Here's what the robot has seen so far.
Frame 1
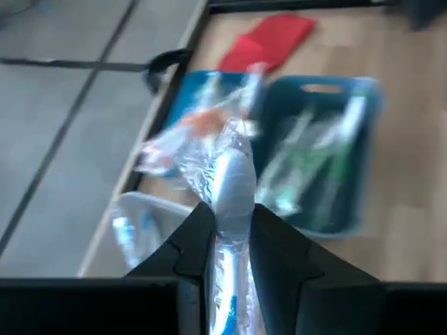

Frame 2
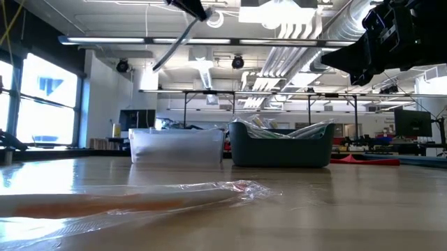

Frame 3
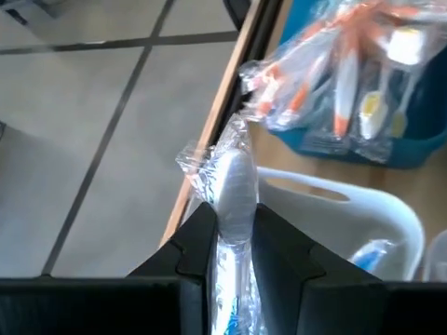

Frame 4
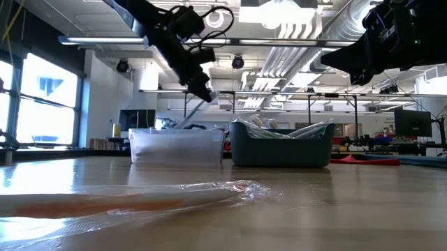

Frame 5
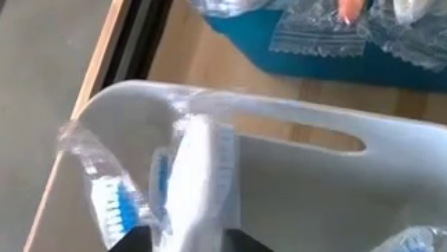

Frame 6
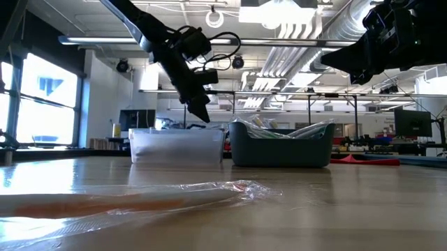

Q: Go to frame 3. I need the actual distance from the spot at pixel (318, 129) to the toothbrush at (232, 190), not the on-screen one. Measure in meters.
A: 0.12 meters.
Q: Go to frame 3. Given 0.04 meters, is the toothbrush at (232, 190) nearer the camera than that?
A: Nope.
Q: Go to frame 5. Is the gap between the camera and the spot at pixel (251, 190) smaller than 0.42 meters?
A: Yep.
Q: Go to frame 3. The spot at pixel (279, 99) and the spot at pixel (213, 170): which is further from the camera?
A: The spot at pixel (279, 99).
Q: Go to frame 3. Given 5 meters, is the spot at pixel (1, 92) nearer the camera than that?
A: Yep.
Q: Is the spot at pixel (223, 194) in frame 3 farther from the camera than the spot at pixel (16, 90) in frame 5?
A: Nope.
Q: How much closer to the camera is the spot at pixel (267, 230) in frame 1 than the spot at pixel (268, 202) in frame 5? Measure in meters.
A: 0.11 meters.
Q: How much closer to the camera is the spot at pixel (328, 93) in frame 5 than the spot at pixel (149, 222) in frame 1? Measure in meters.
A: 0.20 meters.
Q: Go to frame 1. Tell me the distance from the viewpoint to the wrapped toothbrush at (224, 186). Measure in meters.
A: 0.10 meters.
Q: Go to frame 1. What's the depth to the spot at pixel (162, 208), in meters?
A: 0.40 meters.
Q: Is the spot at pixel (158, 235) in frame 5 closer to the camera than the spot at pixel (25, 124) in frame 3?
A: Yep.
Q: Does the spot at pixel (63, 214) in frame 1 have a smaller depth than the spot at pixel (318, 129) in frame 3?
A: Nope.
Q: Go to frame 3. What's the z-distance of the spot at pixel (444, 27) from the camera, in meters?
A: 0.21 meters.
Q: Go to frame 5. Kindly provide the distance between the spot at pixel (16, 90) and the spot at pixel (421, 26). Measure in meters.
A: 1.60 meters.
